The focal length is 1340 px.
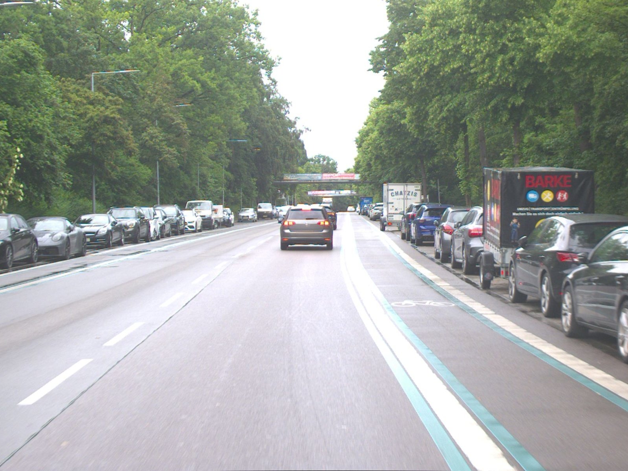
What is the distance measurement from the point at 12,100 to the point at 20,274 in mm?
16886

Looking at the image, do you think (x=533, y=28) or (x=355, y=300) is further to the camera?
(x=533, y=28)

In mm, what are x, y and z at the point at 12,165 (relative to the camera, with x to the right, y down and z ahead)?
(-10343, -2368, 46210)

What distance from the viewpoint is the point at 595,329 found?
15815mm

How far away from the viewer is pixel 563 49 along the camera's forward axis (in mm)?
43545

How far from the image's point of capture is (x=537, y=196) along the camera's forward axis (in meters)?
23.3

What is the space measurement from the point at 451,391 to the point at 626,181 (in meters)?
45.9

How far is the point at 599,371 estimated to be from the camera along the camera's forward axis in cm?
1275

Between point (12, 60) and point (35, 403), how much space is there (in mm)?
37950

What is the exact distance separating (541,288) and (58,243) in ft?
74.2

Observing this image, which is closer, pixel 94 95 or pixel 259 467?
pixel 259 467

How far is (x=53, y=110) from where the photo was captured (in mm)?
47530

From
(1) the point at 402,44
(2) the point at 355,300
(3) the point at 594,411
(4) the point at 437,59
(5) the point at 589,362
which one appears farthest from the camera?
(1) the point at 402,44

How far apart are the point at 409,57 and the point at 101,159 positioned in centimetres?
1869

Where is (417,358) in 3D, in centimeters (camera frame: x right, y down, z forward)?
(104, 124, 1357)

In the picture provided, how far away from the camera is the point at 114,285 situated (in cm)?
2616

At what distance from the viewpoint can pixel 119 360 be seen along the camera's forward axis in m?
13.1

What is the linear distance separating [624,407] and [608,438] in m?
1.49

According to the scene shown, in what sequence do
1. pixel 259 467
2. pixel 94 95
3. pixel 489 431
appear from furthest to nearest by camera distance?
pixel 94 95, pixel 489 431, pixel 259 467

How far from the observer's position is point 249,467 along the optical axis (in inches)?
311

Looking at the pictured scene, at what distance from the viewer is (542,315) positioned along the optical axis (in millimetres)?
19121

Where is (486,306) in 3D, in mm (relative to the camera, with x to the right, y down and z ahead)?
(2630, 1073, 20457)

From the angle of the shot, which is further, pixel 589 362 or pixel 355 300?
pixel 355 300
